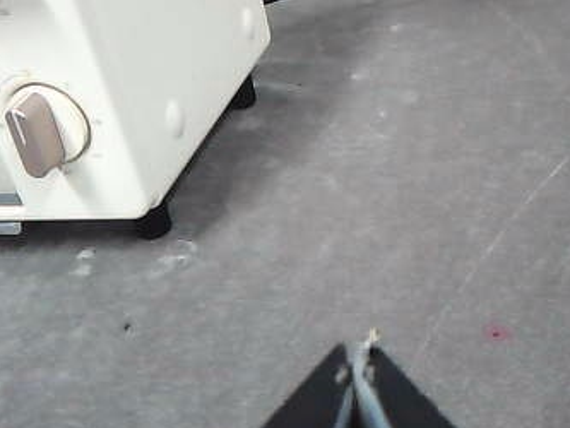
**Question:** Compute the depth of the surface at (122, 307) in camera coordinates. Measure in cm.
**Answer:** 35.4 centimetres

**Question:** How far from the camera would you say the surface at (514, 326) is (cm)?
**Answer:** 29.5 centimetres

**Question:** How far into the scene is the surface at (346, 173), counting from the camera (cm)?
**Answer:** 41.4 centimetres

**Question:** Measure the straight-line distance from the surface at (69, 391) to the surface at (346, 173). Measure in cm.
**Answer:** 17.9 centimetres

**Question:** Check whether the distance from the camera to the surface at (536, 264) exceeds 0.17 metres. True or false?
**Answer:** True

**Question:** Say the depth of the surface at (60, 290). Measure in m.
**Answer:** 0.374 metres

